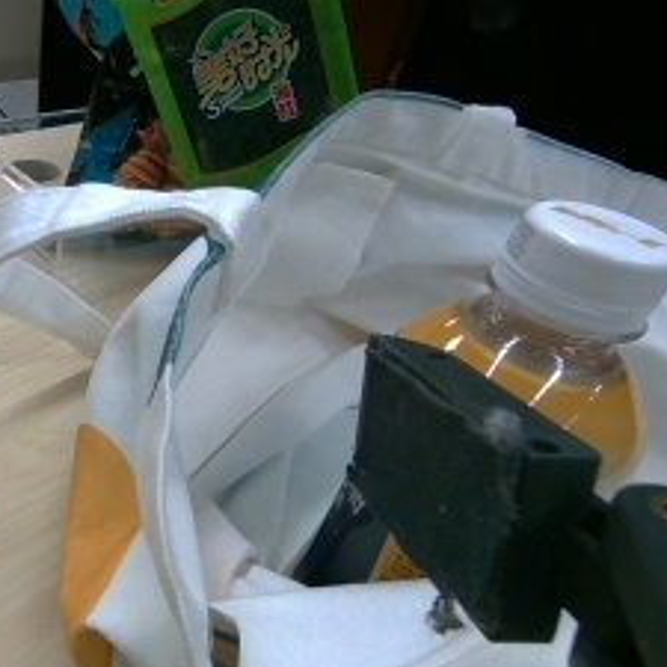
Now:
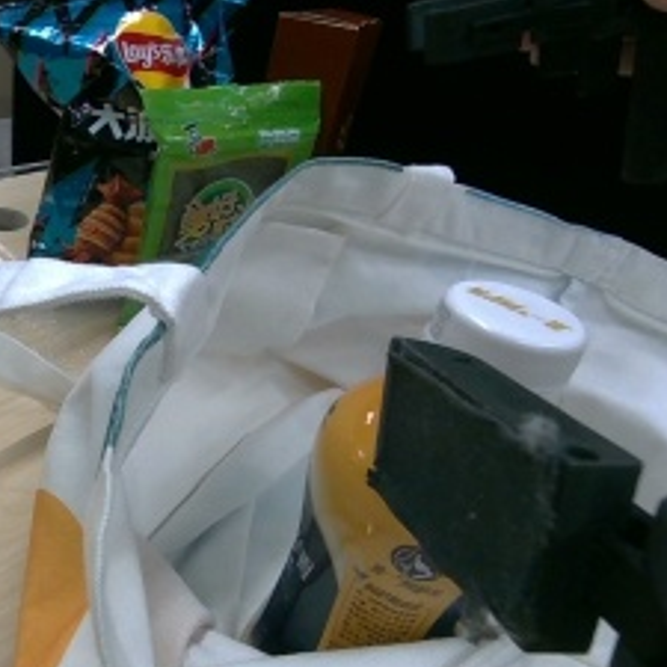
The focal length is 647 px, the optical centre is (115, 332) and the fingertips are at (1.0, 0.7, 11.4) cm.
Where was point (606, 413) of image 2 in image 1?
[664, 366]
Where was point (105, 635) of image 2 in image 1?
[166, 556]
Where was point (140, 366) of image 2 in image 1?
[196, 291]
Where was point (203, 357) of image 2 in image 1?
[241, 305]
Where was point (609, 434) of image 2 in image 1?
[663, 388]
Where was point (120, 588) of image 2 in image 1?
[174, 515]
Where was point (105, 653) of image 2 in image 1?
[167, 572]
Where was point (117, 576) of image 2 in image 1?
[172, 504]
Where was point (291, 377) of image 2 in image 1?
[330, 330]
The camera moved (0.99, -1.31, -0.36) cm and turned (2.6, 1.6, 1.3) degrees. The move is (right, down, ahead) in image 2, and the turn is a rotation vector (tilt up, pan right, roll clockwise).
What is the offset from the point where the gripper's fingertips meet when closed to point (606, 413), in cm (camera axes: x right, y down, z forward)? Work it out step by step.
Same point in image 1: (664, 366)
Lens distortion: small
Without the rotation = (664, 366) rotated by (-2.6, -1.6, -1.3) degrees = (636, 382)
Parallax in y = 382 - 413 = -31 px
Pixels from centre = 382 - 332 = 50 px
Depth = (focal length * move down - pixels from centre * move ahead) / parallax = (647 * (-1.31) - 50 * (-0.36)) / (-31) = (-847.57 - (-18)) / (-31) = -829.57 / (-31) = 26.8 cm
Right of the camera: about 20.6 cm
Down from the camera: about 3.4 cm
Offset = (right, down, depth) - fingertips = (20.6, 3.4, 26.8) - (1.0, 0.7, 11.4) = (19.6, 2.7, 15.4) cm
Between the fingers? no
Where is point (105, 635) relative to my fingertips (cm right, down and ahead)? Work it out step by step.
Same point in image 1: (166, 556)
Lens distortion: small
Without the rotation = (166, 556) rotated by (-2.6, -1.6, -1.3) degrees = (154, 588)
Parallax in x = 154 - 105 = 49 px
Pixels from centre = 154 - 115 = 39 px
Depth = (focal length * move right - pixels from centre * move ahead) / parallax = (647 * 0.99 - 39 * (-0.36)) / 49 = (640.53 - (-14.04)) / 49 = 654.57 / 49 = 13.4 cm
Right of the camera = (x - centre x) * depth / focal length = (105 - 115) * 13.4 / 647 = -0.2 cm
Down from the camera = (y - centre y) * depth / focal length = (635 - 332) * 13.4 / 647 = 6.3 cm
Offset = (right, down, depth) - fingertips = (-0.2, 6.3, 13.4) - (1.0, 0.7, 11.4) = (-1.2, 5.6, 2.0) cm
Between the fingers? no
